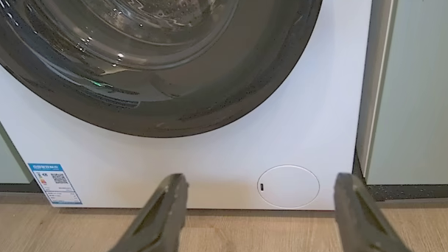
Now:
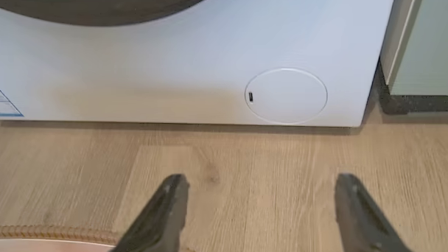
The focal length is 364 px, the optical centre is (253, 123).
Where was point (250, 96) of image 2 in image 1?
[261, 186]
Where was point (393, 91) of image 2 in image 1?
[369, 181]
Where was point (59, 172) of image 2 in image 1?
[106, 249]
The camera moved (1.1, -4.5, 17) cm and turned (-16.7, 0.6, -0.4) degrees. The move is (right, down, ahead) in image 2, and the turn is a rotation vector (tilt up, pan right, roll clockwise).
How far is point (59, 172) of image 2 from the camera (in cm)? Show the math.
In image 1: (106, 249)
Lens distortion: small
Without the rotation = (106, 249) rotated by (16.7, -0.6, 0.4) degrees = (109, 138)
Shift in x = 109 − 59 = 50 px
Pixels from centre = 109 − 253 = -144 px
Depth = (focal length × move right − pixels from centre × move ahead) ÷ shift = (364 × 1.1 − (-144) × 17) ÷ 50 = (400.4 − (-2448)) ÷ 50 = 2848.4 ÷ 50 = 57.0 cm
